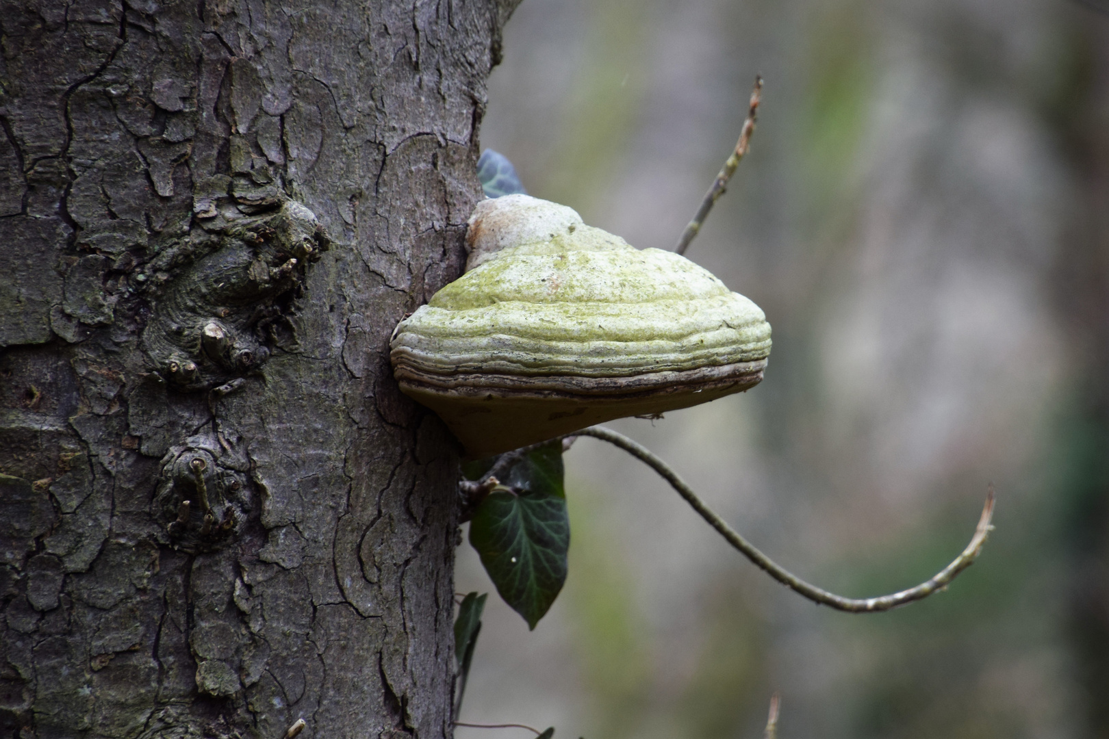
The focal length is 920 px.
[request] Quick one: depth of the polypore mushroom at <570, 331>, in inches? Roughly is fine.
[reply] Approximately 11 inches.
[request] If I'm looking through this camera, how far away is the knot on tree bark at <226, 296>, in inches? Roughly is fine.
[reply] Depth: 12 inches.
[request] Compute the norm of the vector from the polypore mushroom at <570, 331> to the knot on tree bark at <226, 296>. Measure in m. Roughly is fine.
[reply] It's about 0.11 metres.
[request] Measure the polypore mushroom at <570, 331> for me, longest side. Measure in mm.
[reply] Looks like 125 millimetres.
